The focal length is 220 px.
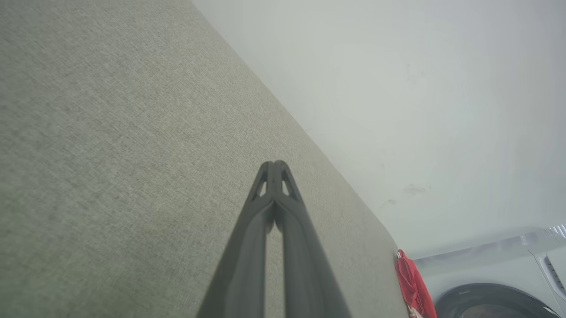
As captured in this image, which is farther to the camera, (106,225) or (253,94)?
(253,94)

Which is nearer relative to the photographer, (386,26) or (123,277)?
(123,277)

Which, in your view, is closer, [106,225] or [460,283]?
[106,225]

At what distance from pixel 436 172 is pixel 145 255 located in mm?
874

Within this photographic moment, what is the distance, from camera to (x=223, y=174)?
8.70 inches

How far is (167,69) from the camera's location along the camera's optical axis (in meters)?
0.228

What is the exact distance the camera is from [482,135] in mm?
640

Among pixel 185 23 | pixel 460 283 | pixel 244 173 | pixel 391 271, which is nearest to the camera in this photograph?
pixel 244 173

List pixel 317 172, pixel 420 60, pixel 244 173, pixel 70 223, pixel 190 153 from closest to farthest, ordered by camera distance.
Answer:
pixel 70 223, pixel 190 153, pixel 244 173, pixel 317 172, pixel 420 60

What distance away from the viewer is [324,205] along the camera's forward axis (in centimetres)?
35.4

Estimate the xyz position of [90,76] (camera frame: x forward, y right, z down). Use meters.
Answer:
(0.163, -0.151, -0.059)

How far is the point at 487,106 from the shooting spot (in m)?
0.587

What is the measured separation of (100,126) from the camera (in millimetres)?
154

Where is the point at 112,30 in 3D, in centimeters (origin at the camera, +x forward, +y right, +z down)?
(19.7, -16.2, -11.5)

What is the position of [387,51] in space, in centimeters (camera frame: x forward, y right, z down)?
(54.3, 26.5, -25.7)

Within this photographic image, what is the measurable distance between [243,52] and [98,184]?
54.0cm

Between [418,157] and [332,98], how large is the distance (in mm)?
367

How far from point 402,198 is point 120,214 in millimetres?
927

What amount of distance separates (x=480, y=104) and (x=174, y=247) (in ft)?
2.608

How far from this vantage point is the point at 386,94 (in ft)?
2.006

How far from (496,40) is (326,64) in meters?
0.407

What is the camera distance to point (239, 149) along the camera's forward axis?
255 millimetres

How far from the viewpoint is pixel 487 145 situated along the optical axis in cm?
65.9
